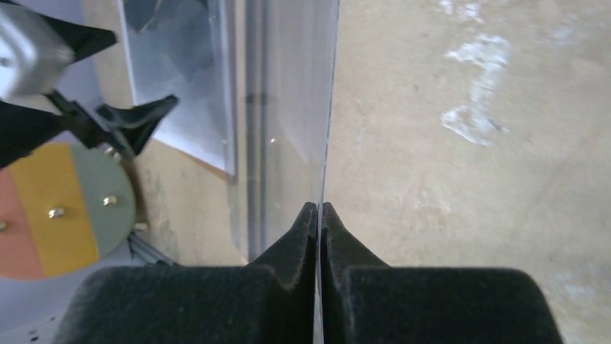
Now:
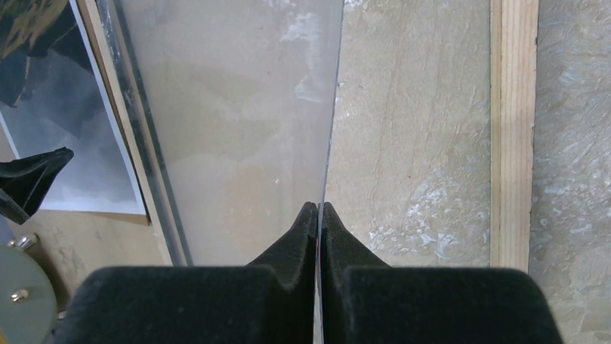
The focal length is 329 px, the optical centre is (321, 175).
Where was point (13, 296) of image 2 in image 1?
[105, 200]
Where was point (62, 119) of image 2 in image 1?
[178, 59]
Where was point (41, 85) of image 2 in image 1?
[168, 22]
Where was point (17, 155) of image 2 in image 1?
[132, 77]
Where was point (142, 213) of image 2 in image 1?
[228, 172]
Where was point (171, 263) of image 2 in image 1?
[243, 226]
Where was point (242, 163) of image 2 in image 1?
[348, 167]
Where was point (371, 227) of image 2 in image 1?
hidden
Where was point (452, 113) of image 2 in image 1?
out of view
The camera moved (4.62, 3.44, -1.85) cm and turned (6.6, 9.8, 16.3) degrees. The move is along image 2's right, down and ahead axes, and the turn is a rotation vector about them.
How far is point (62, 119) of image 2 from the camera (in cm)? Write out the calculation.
In image 1: (178, 59)
Lens distortion: small
Without the rotation = (178, 59) rotated by (-6.6, -9.8, -16.3) degrees = (86, 146)
Disparity in y = 146 - 119 = 27 px
Pixels from centre = 146 - 175 = -29 px
Depth = (focal length * move down - pixels from centre * move ahead) / disparity = (329 * 3.44 - (-29) * (-1.85)) / 27 = (1131.76 - 53.65) / 27 = 1078.11 / 27 = 39.9 cm
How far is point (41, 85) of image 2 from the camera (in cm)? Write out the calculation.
In image 1: (168, 22)
Lens distortion: small
Without the rotation = (168, 22) rotated by (-6.6, -9.8, -16.3) degrees = (66, 111)
Disparity in y = 111 - 85 = 26 px
Pixels from centre = 111 - 175 = -64 px
Depth = (focal length * move down - pixels from centre * move ahead) / disparity = (329 * 3.44 - (-64) * (-1.85)) / 26 = (1131.76 - 118.4) / 26 = 1013.36 / 26 = 39.0 cm
